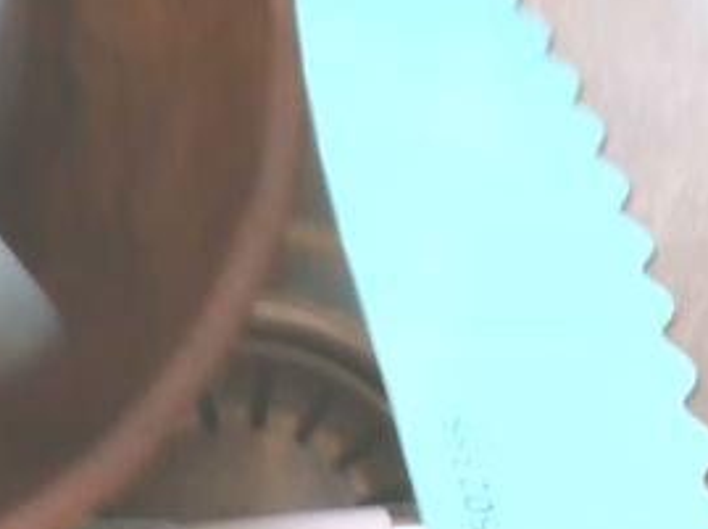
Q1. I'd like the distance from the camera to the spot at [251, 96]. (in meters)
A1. 0.252

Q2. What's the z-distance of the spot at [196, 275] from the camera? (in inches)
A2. 10.0

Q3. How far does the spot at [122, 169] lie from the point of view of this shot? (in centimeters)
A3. 27.3

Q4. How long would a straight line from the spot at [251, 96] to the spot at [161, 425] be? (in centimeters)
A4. 5.7

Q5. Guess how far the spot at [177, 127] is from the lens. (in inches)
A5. 10.6

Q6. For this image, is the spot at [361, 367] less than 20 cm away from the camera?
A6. nope

